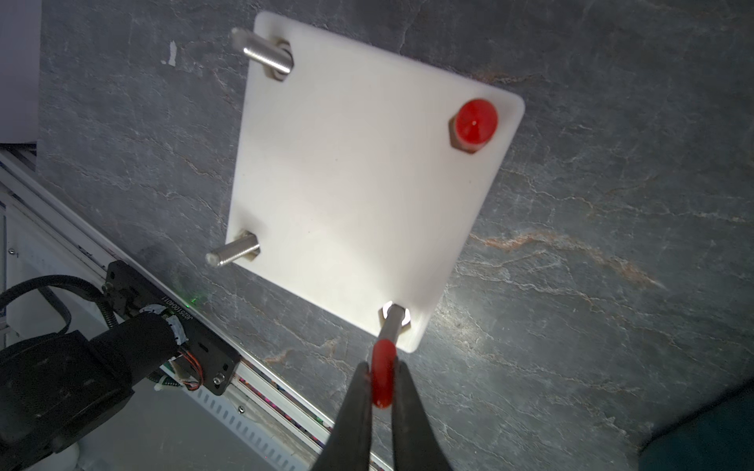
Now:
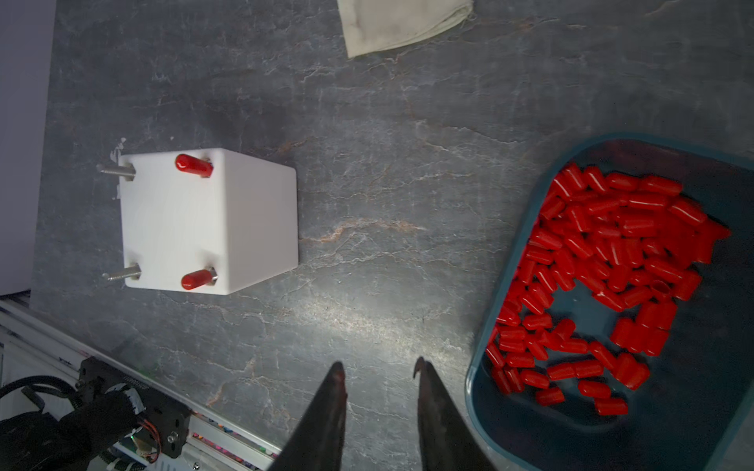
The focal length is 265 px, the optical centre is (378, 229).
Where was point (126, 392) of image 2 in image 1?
[167, 319]
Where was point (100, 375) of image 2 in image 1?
[133, 286]
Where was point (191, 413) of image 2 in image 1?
[240, 360]
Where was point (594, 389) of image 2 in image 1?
out of view
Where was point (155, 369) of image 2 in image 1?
[203, 303]
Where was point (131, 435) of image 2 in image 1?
[170, 360]
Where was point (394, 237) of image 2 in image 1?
[607, 279]
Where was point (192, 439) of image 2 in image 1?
[238, 383]
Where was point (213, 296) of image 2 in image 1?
hidden
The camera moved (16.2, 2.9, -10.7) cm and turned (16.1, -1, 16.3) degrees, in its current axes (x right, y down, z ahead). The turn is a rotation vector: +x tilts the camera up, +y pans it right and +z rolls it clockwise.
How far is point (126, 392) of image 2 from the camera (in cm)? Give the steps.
Match in image 1: (167, 319)
Lens distortion: small, but non-square pixels can throw off triangulation
Estimated depth ≈ 37.2 cm
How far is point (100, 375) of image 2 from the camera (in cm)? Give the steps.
Match in image 1: (133, 286)
Lens distortion: small, but non-square pixels can throw off triangulation
Estimated depth ≈ 39.4 cm
